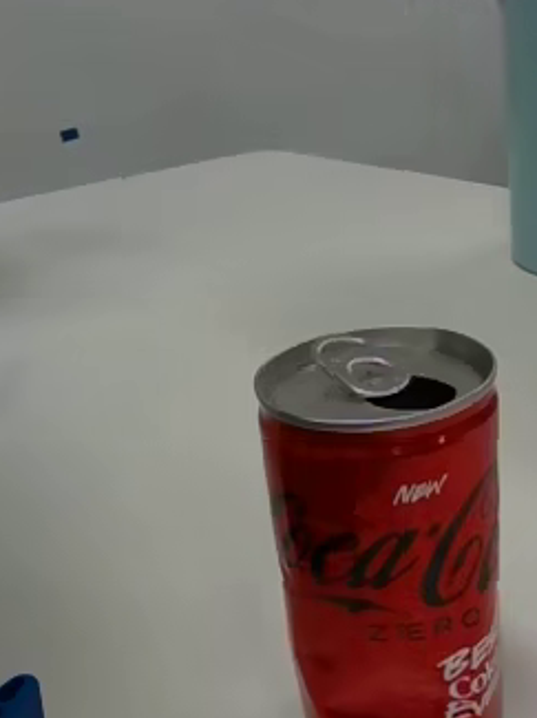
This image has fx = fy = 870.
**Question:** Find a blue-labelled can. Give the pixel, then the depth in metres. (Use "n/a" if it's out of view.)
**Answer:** n/a

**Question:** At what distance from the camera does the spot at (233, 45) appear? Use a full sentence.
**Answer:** The spot at (233, 45) sits 1.646 m from the camera.

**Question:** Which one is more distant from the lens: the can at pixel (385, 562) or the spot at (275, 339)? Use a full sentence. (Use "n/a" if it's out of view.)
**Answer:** When the can at pixel (385, 562) and the spot at (275, 339) are compared by camera distance, the farther is the spot at (275, 339).

